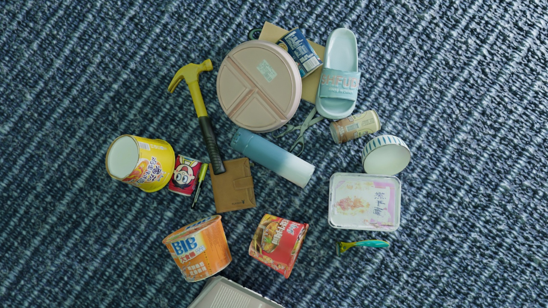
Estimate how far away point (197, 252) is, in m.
0.889
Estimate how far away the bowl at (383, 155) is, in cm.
96.8
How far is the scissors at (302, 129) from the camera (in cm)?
100.9
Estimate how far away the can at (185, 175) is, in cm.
99.0
